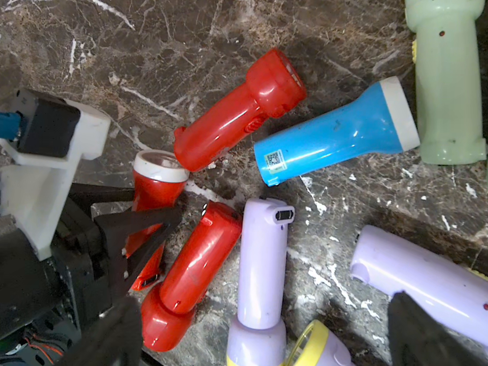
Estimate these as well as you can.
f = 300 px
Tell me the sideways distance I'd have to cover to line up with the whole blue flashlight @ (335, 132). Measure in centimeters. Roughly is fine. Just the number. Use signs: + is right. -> +5
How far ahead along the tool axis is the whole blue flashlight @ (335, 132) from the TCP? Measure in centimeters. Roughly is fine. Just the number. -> 13
